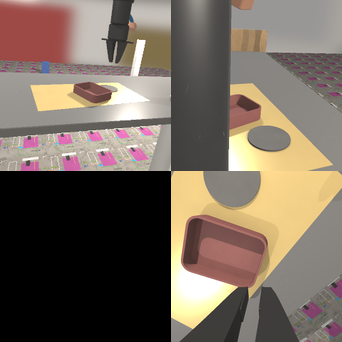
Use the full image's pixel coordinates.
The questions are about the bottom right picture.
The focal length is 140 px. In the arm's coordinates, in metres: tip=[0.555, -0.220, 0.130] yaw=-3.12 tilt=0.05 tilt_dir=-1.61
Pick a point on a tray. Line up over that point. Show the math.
Tray: pixel (222, 250)
Where the gripper would land: (263, 254)
Gap right in the image ≈ -0.086 m
Gap up in the image ≈ -0.002 m
Image right, in the arm's axes = (cos(yaw), sin(yaw)) = (cos(-3.12), sin(-3.12)) = (-1.000, -0.022)
Image up, in the arm's axes = (-sin(yaw), cos(yaw)) = (0.022, -1.000)
Move = gap right · image right + gap up · image up = -0.086 · (-1.000, -0.022) + (-0.002) · (0.022, -1.000) = (0.086, 0.004) m
Target = tip + move = (0.555, -0.220) + (0.086, 0.004) = (0.641, -0.216) m
Length of the move = √(0.086² + 0.004²) = 0.086 m
Already lined up (within 0.02 m)? 0.086 ≥ 0.02, so no
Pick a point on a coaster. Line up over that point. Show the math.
Coaster: pixel (232, 186)
Where the gripper would land: (263, 254)
Gap right in the image ≈ -0.053 m
Gap up in the image ≈ 0.120 m
Image right, in the arm's axes = (cos(yaw), sin(yaw)) = (cos(-3.12), sin(-3.12)) = (-1.000, -0.022)
Image up, in the arm's axes = (-sin(yaw), cos(yaw)) = (0.022, -1.000)
Move = gap right · image right + gap up · image up = -0.053 · (-1.000, -0.022) + 0.120 · (0.022, -1.000) = (0.056, -0.119) m
Target = tip + move = (0.555, -0.220) + (0.056, -0.119) = (0.611, -0.339) m
Length of the move = √(0.056² + (-0.119)²) = 0.132 m
Already lined up (within 0.02 m)? 0.132 ≥ 0.02, so no
